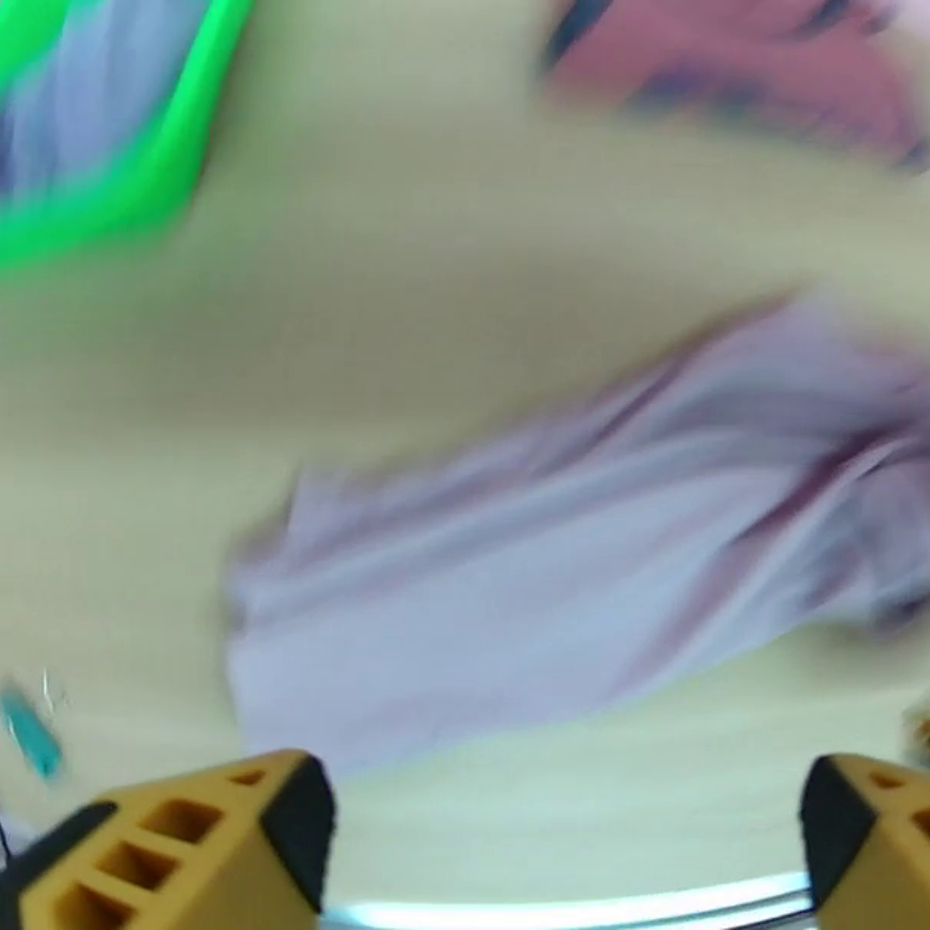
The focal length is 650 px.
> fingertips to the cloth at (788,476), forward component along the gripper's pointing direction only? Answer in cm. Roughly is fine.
24 cm
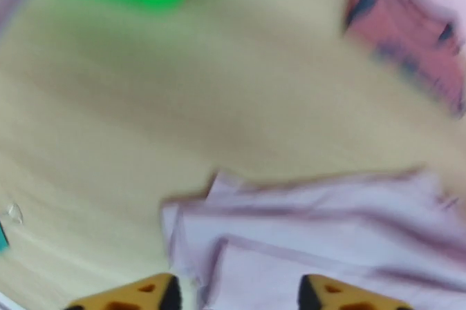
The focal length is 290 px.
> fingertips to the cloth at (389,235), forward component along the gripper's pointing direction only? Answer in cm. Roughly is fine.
17 cm
